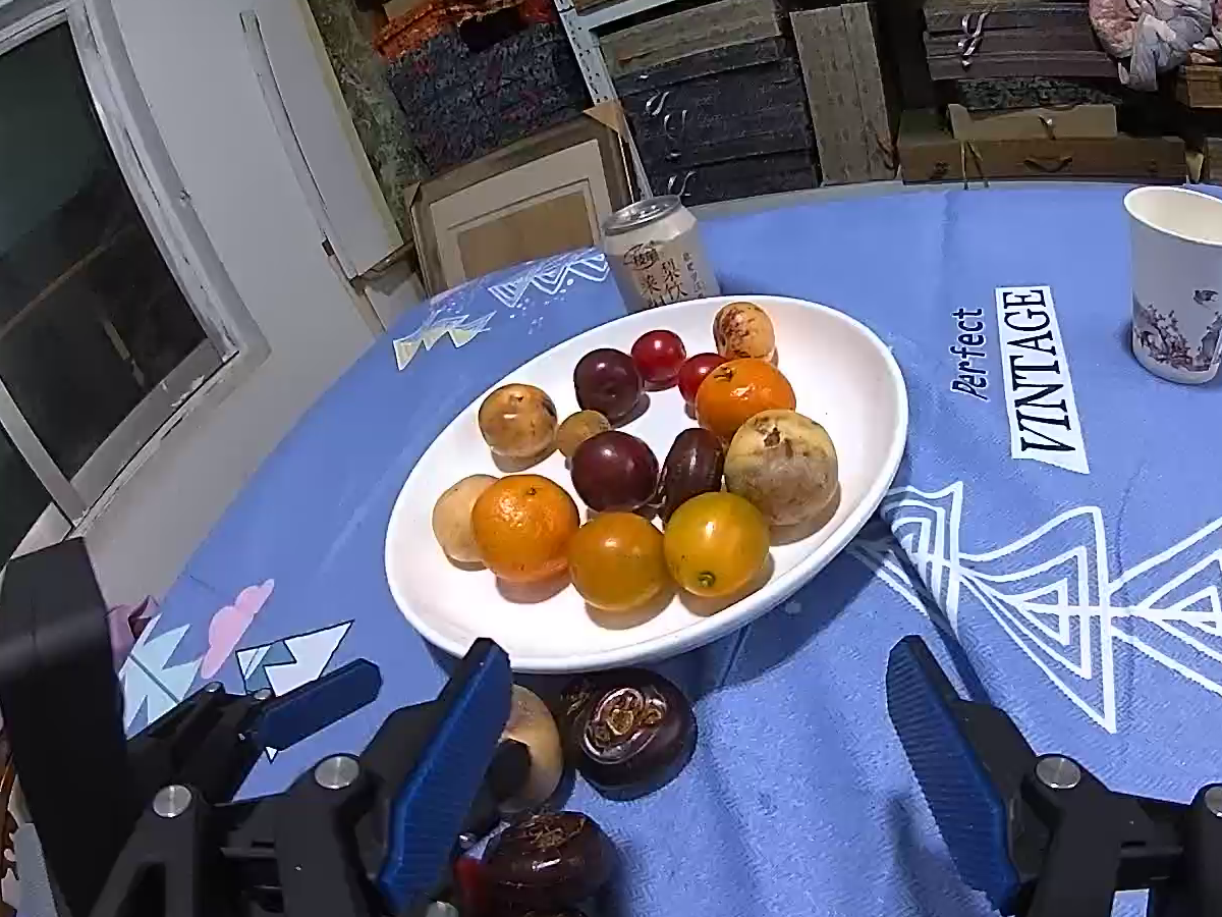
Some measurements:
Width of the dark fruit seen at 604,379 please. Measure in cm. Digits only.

3.9

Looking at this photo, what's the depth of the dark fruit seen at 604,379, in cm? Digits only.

32.8

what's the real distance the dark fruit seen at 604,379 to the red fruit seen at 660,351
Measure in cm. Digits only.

4.0

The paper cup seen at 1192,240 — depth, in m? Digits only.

0.193

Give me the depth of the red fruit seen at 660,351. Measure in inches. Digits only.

13.7

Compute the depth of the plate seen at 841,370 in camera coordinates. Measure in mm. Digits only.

299

